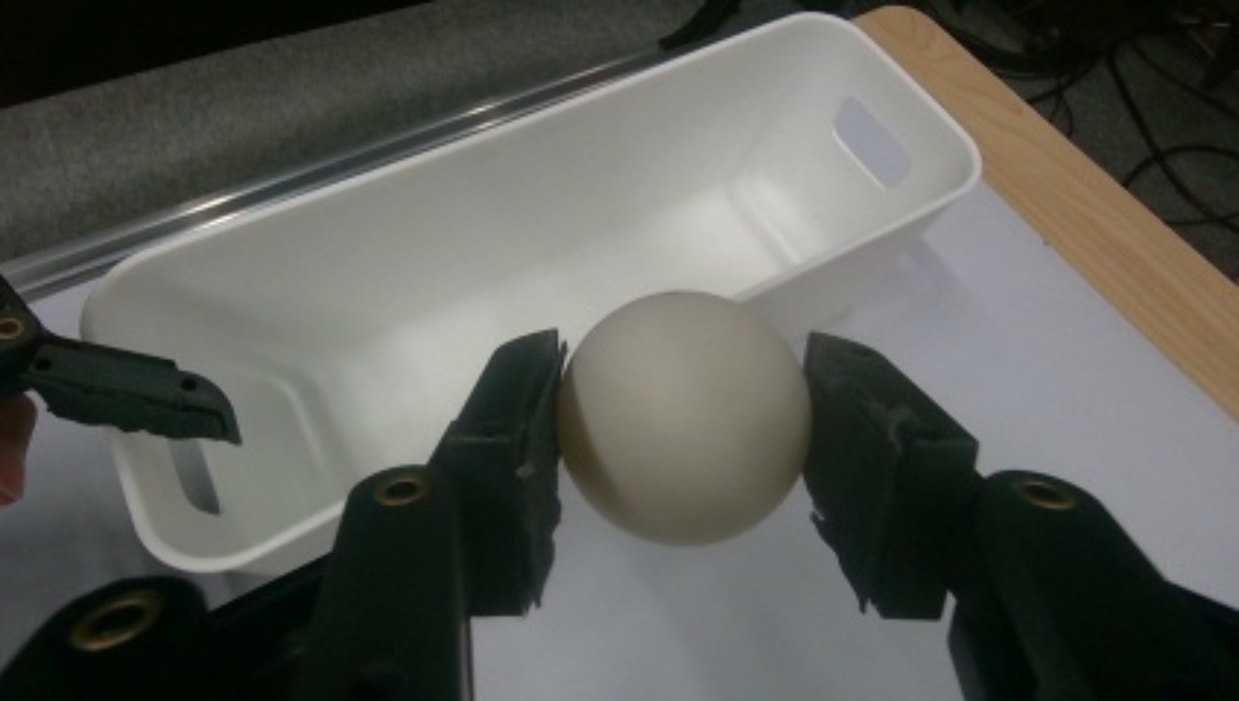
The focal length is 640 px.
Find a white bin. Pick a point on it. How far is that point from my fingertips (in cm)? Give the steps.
Where the fingertips would meet: pixel (668, 387), depth ≈ 11.2 cm
White bin: pixel (740, 176), depth ≈ 31.8 cm
Ahead = object depth − fingertip depth = 31.8 − 11.2 = 20.6 cm
Right of the fingertips ≈ 5.2 cm
Down from the fingertips ≈ -9.3 cm
Straight-line distance = √(ahead² + right² + down²) = √(20.6² + 5.2² + (-9.3)²) = 23.2 cm
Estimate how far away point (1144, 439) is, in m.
0.283
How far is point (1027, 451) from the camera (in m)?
0.276
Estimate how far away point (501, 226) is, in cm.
25.4
